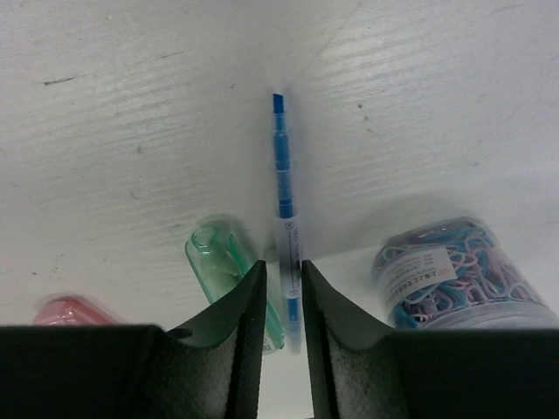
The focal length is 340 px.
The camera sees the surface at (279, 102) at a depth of 10.8 centimeters.
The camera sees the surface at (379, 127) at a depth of 11.7 centimeters.
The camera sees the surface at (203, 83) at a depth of 10.4 centimeters.
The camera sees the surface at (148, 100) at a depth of 10.6 centimeters.
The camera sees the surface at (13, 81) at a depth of 10.1 centimeters.
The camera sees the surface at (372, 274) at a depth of 16.2 centimeters.
